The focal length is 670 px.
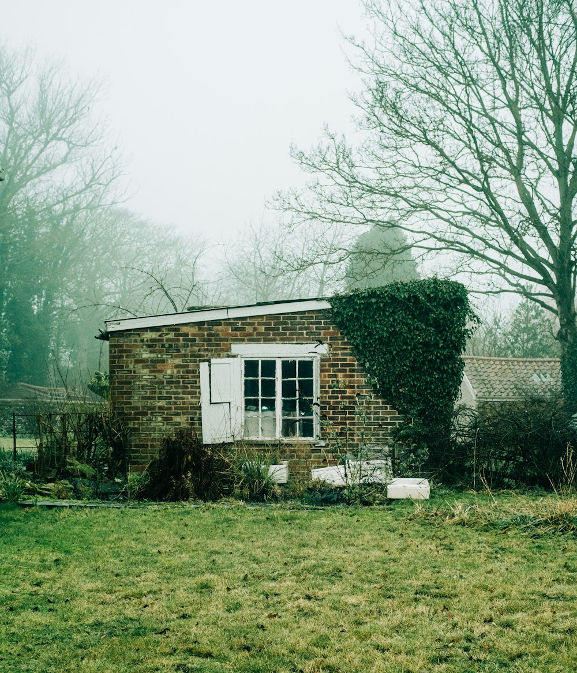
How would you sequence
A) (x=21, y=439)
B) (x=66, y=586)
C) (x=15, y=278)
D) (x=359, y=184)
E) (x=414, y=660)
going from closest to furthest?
(x=414, y=660), (x=66, y=586), (x=359, y=184), (x=21, y=439), (x=15, y=278)

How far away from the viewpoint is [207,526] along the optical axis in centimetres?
820

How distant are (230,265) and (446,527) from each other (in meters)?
36.9

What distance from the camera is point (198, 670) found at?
12.8 ft

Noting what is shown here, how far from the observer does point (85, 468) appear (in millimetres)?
10883

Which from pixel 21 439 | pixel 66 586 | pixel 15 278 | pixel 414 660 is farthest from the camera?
pixel 15 278

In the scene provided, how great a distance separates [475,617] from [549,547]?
2.53 meters

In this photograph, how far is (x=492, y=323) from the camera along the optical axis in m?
36.7

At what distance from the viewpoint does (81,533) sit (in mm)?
7766

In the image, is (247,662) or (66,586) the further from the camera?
(66,586)

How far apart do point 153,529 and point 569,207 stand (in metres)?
16.7

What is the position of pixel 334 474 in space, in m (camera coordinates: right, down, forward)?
(0.76, 2.26, 10.96)

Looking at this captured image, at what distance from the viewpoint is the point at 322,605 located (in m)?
5.05

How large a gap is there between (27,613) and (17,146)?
120 ft

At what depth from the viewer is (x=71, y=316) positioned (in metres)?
41.4

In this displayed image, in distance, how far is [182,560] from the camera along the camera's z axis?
21.4ft

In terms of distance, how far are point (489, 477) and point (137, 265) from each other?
37880mm

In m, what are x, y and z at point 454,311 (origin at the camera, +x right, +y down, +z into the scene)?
(3.02, -0.46, 12.15)

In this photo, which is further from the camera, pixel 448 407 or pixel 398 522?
pixel 448 407

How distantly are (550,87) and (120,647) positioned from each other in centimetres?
1890

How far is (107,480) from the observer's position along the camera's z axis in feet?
37.2

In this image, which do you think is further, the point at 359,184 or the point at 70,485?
the point at 359,184

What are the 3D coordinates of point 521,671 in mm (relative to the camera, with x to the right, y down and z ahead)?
(1338, 1926, 3840)
